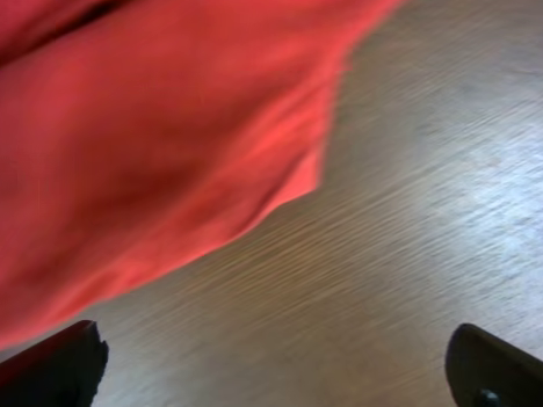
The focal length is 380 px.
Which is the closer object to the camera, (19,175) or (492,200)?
(19,175)

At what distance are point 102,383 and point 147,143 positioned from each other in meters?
0.131

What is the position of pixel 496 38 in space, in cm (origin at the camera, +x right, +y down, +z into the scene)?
(8.8, -6.4, 14.5)

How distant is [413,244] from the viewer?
0.172 m

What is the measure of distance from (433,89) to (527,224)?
0.262 ft

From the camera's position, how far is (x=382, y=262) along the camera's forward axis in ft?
0.574

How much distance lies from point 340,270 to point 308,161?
0.056 meters

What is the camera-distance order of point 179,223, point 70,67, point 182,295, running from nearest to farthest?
1. point 70,67
2. point 179,223
3. point 182,295

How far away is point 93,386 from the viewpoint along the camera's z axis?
91mm

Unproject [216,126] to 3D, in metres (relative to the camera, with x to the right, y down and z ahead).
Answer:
(-0.020, -0.028, 0.140)

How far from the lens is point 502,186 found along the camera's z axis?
165mm

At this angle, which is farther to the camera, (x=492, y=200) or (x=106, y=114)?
(x=492, y=200)

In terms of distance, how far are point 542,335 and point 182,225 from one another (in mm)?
192

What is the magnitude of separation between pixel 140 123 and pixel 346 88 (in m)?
0.080

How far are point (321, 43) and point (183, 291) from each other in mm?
122

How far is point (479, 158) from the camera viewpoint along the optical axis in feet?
0.526

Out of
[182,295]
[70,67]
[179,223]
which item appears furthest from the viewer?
[182,295]

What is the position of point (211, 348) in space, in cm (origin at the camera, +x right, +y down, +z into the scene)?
(-3.0, 7.2, 18.7)

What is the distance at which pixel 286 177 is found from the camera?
0.153 meters

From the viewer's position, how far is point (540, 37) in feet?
0.478

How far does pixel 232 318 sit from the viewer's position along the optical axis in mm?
181

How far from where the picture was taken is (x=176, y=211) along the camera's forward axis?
14.9 centimetres

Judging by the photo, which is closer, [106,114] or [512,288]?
[106,114]
